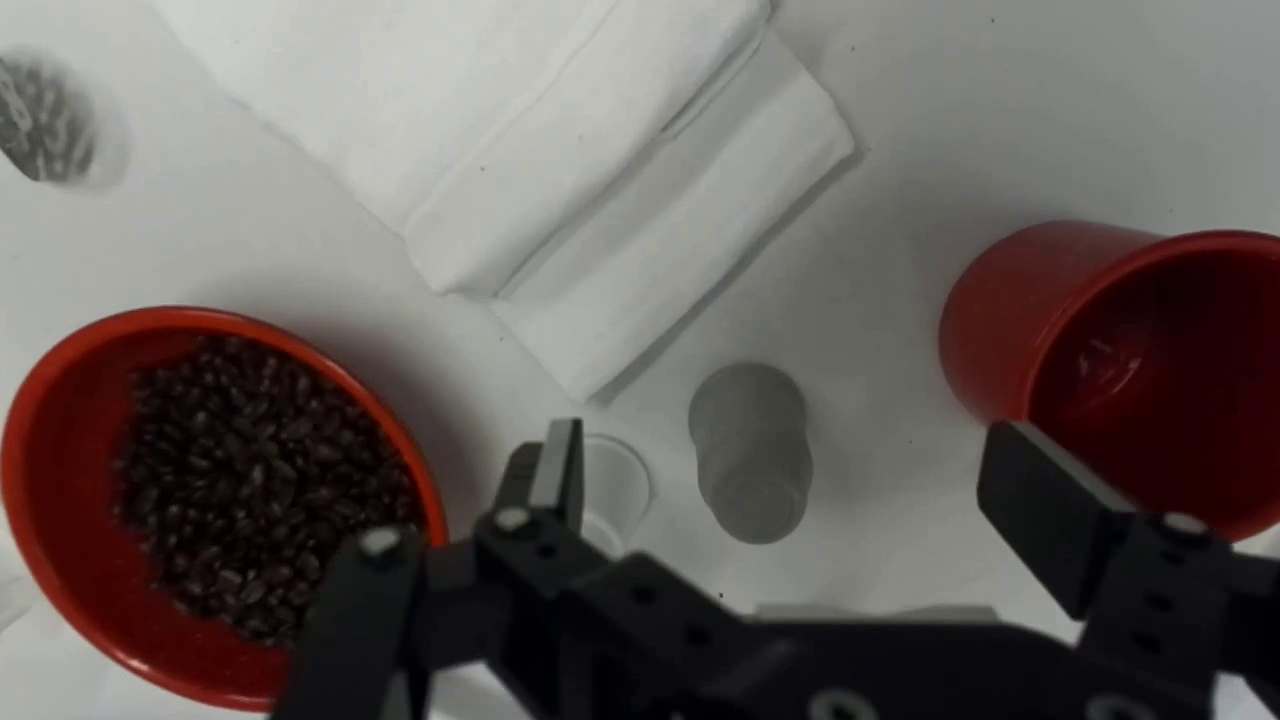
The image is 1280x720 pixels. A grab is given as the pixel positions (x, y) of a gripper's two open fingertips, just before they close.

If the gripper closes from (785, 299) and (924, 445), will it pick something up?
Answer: No

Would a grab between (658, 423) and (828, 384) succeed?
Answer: No

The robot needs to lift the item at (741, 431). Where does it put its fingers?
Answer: [[666, 462], [836, 435]]

